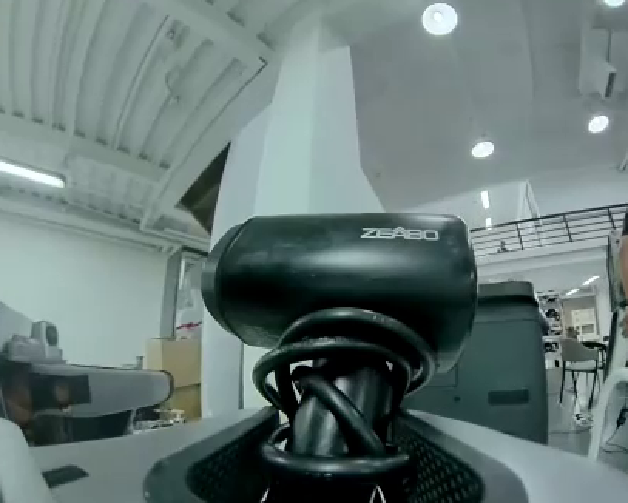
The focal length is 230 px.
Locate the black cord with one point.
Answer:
(335, 409)

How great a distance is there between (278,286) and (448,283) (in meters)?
0.075

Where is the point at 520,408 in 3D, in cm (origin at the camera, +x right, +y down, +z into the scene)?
(55.2, 39.9, 39.1)

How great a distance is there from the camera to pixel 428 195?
6.293 meters

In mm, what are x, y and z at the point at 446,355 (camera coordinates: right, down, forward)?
(63, 48, 92)

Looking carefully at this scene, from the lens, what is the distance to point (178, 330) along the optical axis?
1.541m

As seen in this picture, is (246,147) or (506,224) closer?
(246,147)

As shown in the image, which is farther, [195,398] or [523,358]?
[195,398]

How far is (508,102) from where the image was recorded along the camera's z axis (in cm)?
353.5

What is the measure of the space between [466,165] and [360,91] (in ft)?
10.766

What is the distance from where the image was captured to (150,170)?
2150 millimetres

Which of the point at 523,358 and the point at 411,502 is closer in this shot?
the point at 411,502

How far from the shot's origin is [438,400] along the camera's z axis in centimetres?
52.6

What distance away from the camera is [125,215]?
9.601 feet

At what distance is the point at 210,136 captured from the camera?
1.686 meters

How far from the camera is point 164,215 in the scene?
266.0 centimetres

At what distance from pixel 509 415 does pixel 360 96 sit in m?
5.079

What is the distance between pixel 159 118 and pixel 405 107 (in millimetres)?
4314
